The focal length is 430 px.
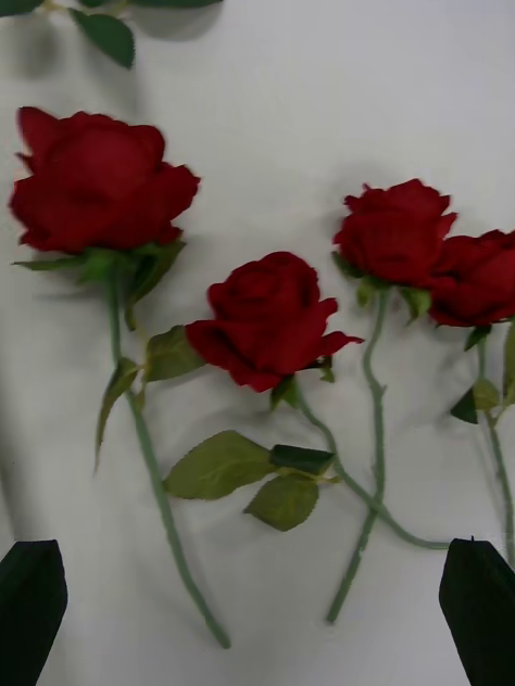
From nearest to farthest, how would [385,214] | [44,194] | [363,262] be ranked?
[44,194] < [385,214] < [363,262]

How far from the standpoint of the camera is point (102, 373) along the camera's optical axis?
0.244 m

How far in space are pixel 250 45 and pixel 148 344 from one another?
0.224 m

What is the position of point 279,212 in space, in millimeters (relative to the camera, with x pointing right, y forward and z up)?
(15, 294, 90)

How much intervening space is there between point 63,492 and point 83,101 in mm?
227

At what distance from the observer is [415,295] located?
0.871 ft

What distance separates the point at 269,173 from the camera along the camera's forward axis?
0.960 ft

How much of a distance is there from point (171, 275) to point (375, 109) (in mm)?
214

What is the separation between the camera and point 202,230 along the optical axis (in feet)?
0.893

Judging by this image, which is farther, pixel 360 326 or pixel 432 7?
pixel 432 7

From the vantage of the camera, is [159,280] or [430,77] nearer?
[159,280]

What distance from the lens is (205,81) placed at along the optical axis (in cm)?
27.9

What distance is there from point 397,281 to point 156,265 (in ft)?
0.497

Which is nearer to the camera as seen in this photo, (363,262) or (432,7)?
(363,262)

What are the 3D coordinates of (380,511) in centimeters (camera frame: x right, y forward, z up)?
(9.0, 31.0, -12.3)

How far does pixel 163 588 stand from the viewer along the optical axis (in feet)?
0.819

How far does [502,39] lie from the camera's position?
0.391m

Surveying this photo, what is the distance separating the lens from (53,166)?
0.182 meters

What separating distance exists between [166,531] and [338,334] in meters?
0.154

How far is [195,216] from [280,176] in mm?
71

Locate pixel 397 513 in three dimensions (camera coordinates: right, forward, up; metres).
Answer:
(0.104, 0.315, -0.127)

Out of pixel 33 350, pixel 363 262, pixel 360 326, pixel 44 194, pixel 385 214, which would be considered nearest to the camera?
pixel 44 194

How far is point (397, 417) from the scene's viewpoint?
12.62 inches
